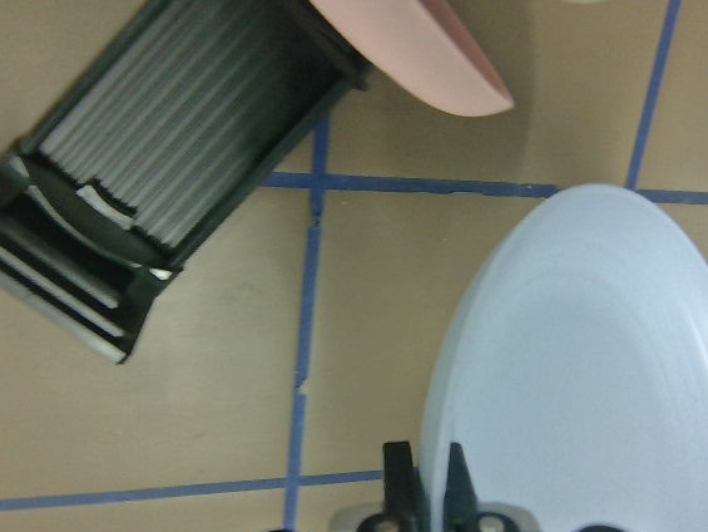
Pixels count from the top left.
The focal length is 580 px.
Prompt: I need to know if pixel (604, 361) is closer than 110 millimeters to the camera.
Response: No.

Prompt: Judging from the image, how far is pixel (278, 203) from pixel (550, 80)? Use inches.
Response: 8.0 inches.

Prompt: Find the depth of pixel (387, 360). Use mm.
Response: 439 millimeters.

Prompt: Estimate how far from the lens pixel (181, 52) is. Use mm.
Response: 329 millimeters.

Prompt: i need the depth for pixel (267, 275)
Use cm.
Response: 39.5 centimeters.

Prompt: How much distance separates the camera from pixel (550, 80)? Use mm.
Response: 393 millimeters.

